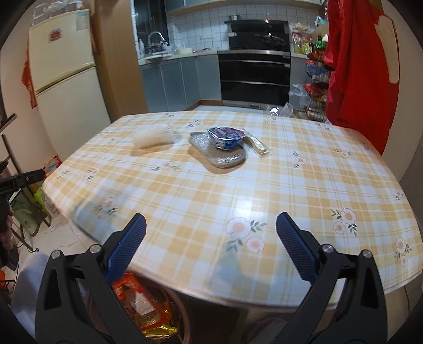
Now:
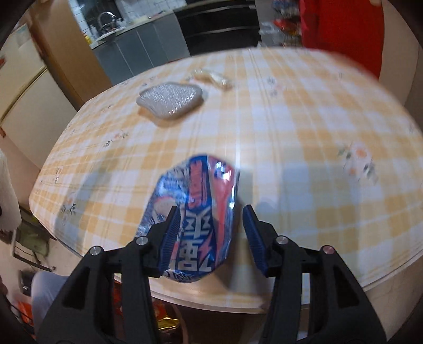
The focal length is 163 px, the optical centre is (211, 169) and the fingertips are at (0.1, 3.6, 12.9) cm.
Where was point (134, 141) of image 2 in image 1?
[186, 176]
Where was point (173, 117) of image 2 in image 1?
[222, 166]
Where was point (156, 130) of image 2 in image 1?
[206, 172]
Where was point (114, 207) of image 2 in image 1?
[164, 222]
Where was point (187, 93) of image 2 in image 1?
[236, 151]
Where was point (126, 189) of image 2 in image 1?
[178, 212]
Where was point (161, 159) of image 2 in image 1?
[210, 197]
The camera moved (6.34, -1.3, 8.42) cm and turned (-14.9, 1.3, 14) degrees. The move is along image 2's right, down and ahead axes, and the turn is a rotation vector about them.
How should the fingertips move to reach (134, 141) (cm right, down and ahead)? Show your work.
In image 1: (186, 176)
Lens distortion: too large to triangulate
Depth ≈ 25.5 cm
Right of the camera ≈ -13.2 cm
Down from the camera ≈ -4.8 cm
Offset = (right, down, depth) - fingertips = (-13.2, -4.8, 25.5) - (0.1, 3.6, 12.9) = (-13.3, -8.4, 12.6) cm
Between the fingers? no
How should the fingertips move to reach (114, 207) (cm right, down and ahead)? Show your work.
In image 1: (164, 222)
Lens distortion: too large to triangulate
Depth ≈ 19.0 cm
Right of the camera ≈ -13.4 cm
Down from the camera ≈ 5.2 cm
Offset = (right, down, depth) - fingertips = (-13.4, 5.2, 19.0) - (0.1, 3.6, 12.9) = (-13.5, 1.6, 6.1) cm
Between the fingers? no
